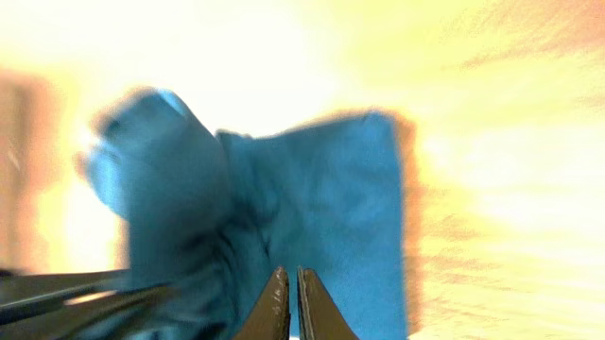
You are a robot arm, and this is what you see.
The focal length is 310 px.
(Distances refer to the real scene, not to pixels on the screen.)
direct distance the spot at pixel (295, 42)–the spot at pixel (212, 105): 135 mm.
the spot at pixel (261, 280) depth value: 288 mm.
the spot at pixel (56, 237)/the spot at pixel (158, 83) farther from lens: The spot at pixel (56, 237).
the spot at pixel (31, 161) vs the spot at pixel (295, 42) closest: The spot at pixel (295, 42).
